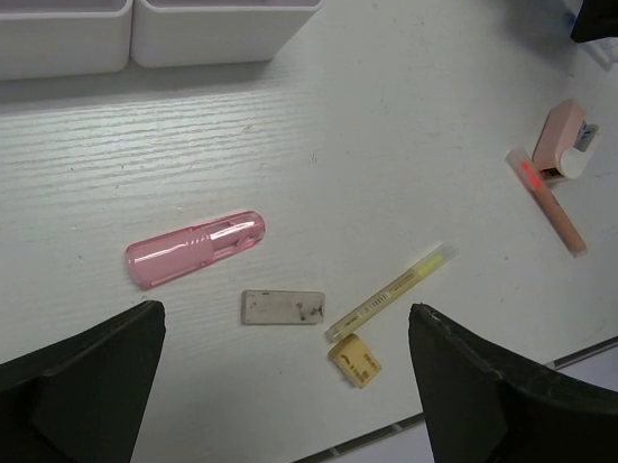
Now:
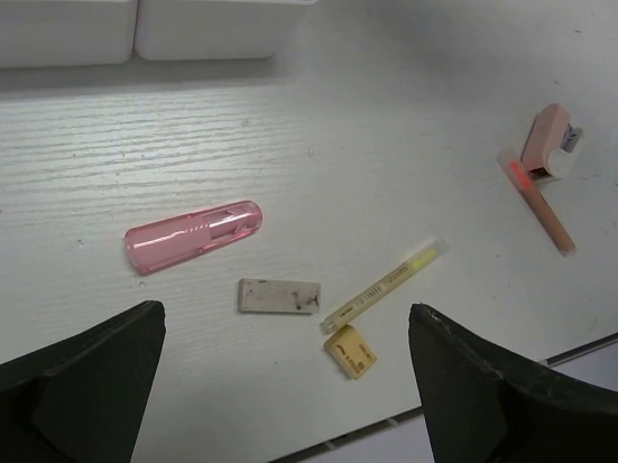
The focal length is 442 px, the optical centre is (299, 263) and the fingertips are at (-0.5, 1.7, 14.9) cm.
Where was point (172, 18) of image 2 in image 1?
[168, 28]
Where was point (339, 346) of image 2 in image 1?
[343, 356]
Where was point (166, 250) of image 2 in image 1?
[167, 264]
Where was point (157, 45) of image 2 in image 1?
[155, 53]
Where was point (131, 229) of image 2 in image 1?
[132, 244]
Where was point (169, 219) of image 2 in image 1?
[170, 232]
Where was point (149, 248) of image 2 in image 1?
[151, 262]
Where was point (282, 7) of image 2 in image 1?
[282, 13]
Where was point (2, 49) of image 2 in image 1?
out of view
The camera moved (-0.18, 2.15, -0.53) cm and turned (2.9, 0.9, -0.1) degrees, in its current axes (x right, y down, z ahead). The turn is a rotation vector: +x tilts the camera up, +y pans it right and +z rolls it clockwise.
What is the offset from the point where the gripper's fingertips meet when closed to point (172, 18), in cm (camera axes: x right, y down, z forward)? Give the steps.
Match in image 1: (168, 28)
Lens distortion: small
With the camera's turn undone = (168, 28) rotated by (-2.9, -0.9, 0.1) degrees = (164, 55)
Disparity in y = 55 − 18 = 37 px
Pixels from centre = 55 − 263 = -208 px
Depth = (focal length × move down − pixels from centre × move ahead) / disparity = (442 × 2.15 − (-208) × (-0.53)) / 37 = (950.3 − 110.24) / 37 = 840.06 / 37 = 22.7 cm
Right of the camera = (x − centre x) × depth / focal length = (172 − 299) × 22.7 / 442 = -6.5 cm
Down from the camera = (y − centre y) × depth / focal length = (18 − 263) × 22.7 / 442 = -12.6 cm
Offset = (right, down, depth) − fingertips = (-6.5, -12.6, 22.7) − (-0.5, 1.7, 14.9) = (-6.0, -14.3, 7.8) cm
Would closing now pinch that exact spot? no
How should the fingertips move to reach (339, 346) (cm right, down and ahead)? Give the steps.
Match in image 1: (343, 356)
Lens distortion: small
With the camera's turn undone = (343, 356) rotated by (-2.9, -0.9, 0.1) degrees = (336, 380)
Disparity in y = 380 − 346 = 34 px
Pixels from centre = 380 − 263 = 117 px
Depth = (focal length × move down − pixels from centre × move ahead) / disparity = (442 × 2.15 − 117 × (-0.53)) / 34 = (950.3 − (-62.01)) / 34 = 1012.31 / 34 = 29.8 cm
Right of the camera = (x − centre x) × depth / focal length = (339 − 299) × 29.8 / 442 = 2.7 cm
Down from the camera = (y − centre y) × depth / focal length = (346 − 263) × 29.8 / 442 = 5.6 cm
Offset = (right, down, depth) − fingertips = (2.7, 5.6, 29.8) − (-0.5, 1.7, 14.9) = (3.2, 3.9, 14.9) cm
Would closing now pinch that exact spot? no
